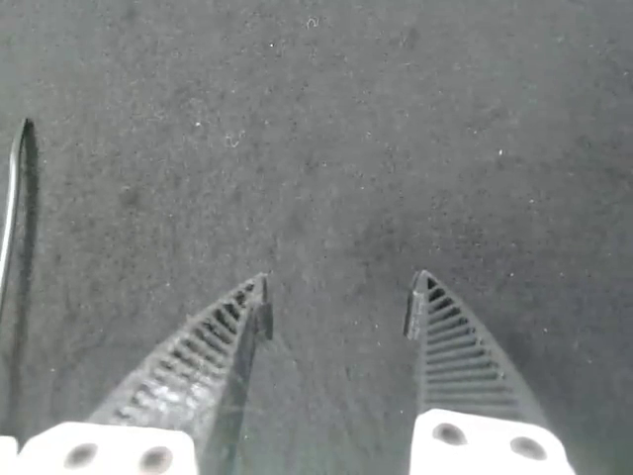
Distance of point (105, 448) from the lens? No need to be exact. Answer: 7 centimetres.
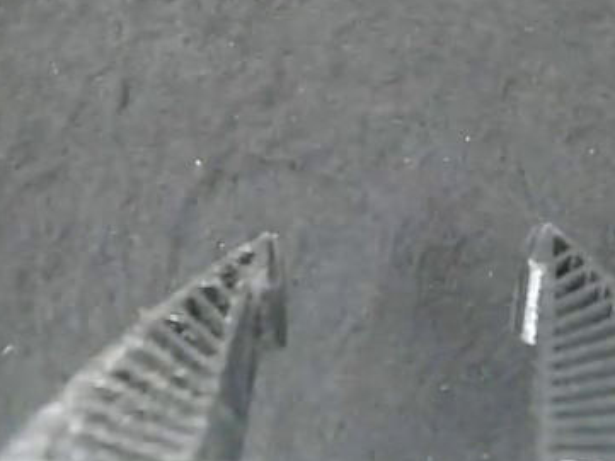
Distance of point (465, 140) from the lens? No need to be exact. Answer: 17 centimetres.
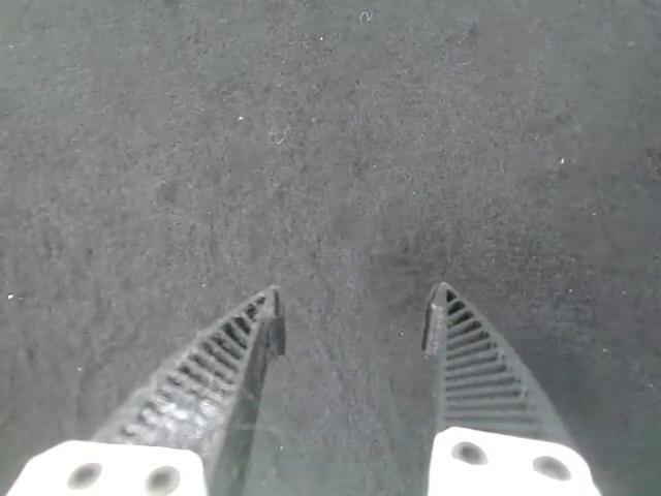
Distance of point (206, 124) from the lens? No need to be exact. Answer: 20 centimetres.
